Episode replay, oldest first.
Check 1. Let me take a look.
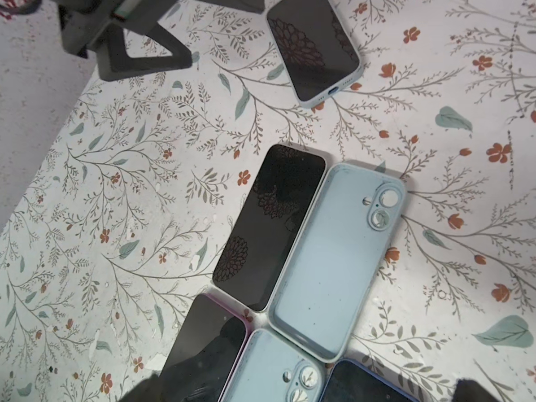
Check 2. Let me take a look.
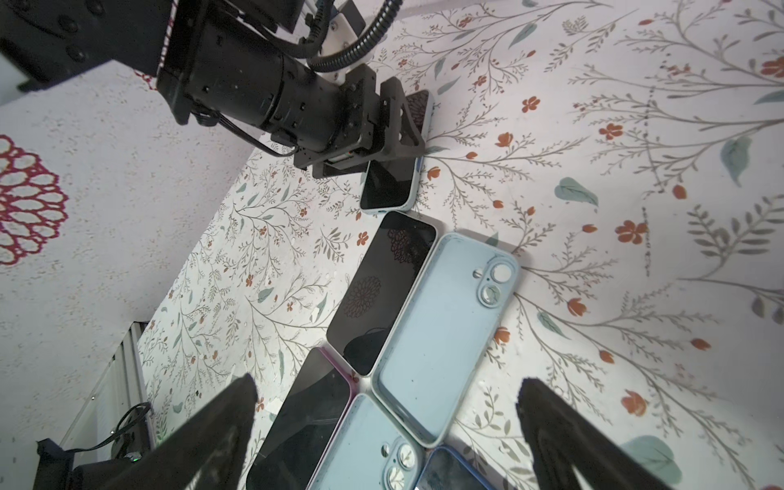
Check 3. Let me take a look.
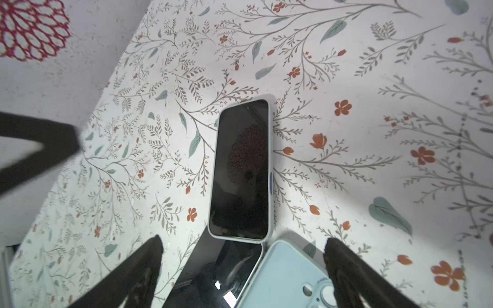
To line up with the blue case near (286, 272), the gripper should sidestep right.
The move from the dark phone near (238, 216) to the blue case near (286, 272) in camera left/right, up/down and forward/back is 46 millimetres to the right, 43 millimetres down and 20 millimetres back.
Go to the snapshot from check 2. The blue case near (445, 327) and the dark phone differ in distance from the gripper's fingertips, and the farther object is the dark phone.
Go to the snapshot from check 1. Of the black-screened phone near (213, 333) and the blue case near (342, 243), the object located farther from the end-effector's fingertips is the black-screened phone.
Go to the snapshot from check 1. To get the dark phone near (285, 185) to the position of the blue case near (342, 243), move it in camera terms 52 millimetres to the right, 51 millimetres down and 30 millimetres back.
